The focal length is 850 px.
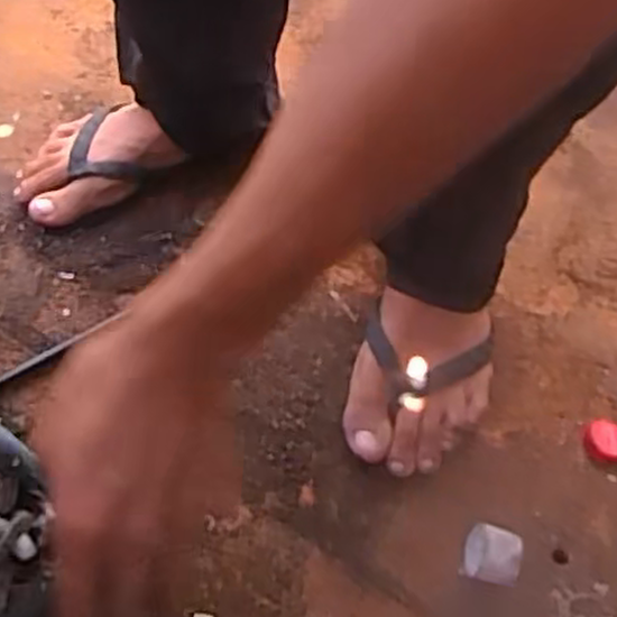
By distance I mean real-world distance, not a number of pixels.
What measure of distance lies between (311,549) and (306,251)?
318 mm

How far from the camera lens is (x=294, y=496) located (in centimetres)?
61.8

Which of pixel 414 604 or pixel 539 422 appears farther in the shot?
pixel 539 422

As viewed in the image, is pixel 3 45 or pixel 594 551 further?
pixel 3 45

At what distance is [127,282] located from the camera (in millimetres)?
697

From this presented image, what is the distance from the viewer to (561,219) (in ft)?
2.672

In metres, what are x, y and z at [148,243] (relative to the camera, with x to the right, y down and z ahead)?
(-0.138, -0.056, 0.726)

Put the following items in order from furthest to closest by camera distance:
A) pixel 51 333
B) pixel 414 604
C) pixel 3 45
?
pixel 3 45 → pixel 51 333 → pixel 414 604

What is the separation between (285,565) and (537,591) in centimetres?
16.6

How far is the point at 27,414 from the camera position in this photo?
614 millimetres

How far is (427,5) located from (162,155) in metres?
0.467

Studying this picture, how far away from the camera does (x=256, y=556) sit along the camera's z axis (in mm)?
587

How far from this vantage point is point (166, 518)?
36.8cm

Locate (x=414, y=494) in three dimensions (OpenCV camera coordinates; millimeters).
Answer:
(70, 124, 635)

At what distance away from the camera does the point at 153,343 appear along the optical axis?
0.367m

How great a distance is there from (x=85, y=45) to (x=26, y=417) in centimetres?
43.7

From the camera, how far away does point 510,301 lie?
2.452 feet

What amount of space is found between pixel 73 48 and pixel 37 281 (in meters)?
0.308

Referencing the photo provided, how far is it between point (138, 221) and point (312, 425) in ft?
0.776

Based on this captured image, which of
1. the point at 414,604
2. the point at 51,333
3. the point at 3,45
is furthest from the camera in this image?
the point at 3,45

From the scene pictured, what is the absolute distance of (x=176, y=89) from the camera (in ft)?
2.088

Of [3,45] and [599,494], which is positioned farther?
[3,45]

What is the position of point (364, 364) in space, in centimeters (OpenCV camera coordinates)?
(3.8, 3.8, 65.2)
